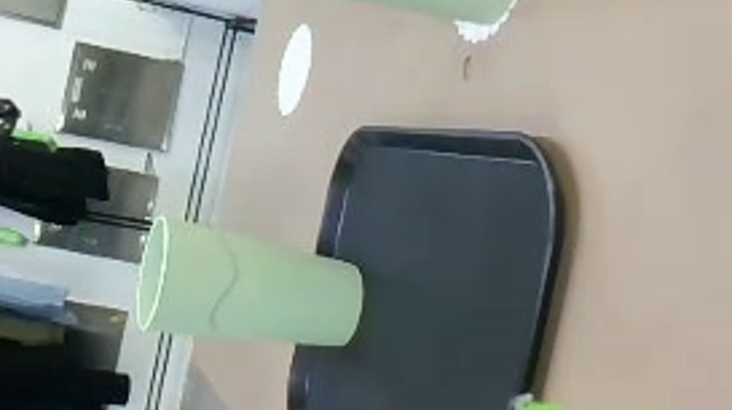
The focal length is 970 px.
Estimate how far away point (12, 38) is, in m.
4.233
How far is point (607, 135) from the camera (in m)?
0.467
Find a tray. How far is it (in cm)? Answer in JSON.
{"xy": [443, 218], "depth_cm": 61.7}
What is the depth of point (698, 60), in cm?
40.7
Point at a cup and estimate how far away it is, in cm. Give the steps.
Pixel: (205, 280)
Edges: (142, 273), (361, 292)
Size in the image = sqrt((361 - 142)^2 + (292 - 273)^2) = 220 px
Real size: about 16.8 cm
Distance = focal length * real size / size in the image = 970 * 16.8 / 220 = 74.1 cm
